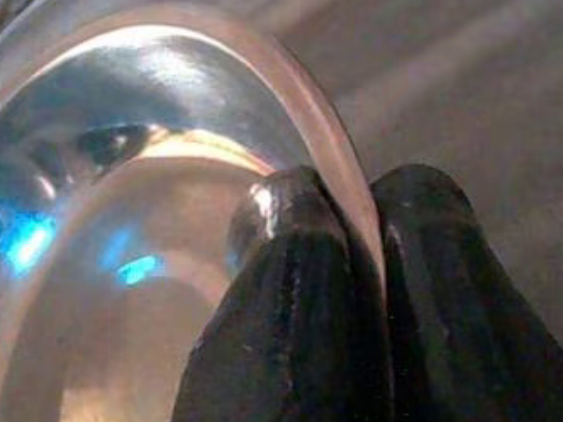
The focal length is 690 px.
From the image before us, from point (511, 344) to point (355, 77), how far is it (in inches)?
4.11

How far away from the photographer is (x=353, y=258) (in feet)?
0.27

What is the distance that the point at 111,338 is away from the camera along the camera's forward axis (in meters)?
0.16

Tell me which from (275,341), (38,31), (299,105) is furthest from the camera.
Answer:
(38,31)

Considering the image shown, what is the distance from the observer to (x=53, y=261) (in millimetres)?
178

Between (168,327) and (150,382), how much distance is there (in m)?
0.01

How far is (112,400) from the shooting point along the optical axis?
15.5 centimetres

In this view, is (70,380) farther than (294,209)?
Yes

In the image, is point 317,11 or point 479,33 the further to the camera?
point 317,11

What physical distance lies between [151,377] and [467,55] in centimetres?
9.6

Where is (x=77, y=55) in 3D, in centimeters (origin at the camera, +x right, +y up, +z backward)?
(-4.4, 3.3, -14.5)

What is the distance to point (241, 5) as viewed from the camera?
0.688ft

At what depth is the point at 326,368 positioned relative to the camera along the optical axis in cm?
6.4

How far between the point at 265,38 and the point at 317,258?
5.0 centimetres

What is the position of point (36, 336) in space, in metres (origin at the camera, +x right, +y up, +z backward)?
(-0.061, -0.031, -0.174)

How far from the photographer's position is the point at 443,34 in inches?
5.94

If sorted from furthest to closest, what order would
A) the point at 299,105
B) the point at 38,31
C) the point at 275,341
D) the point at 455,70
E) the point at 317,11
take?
the point at 38,31 > the point at 317,11 > the point at 455,70 > the point at 299,105 > the point at 275,341

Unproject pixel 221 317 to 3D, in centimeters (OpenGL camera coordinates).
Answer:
(-0.6, -1.1, -7.4)

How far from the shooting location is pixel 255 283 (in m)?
0.07

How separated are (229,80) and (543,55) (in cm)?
6.2

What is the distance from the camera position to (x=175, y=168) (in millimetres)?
160

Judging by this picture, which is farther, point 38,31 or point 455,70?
point 38,31

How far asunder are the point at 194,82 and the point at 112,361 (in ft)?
0.22
